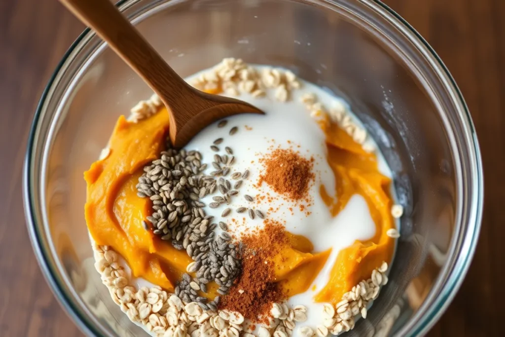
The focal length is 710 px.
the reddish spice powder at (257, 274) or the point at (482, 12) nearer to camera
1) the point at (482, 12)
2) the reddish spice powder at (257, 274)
2
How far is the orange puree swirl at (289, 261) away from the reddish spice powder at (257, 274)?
1.4 centimeters
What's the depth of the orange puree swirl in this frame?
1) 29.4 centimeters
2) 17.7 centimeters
1
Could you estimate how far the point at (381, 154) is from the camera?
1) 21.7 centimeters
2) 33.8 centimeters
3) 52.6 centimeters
2
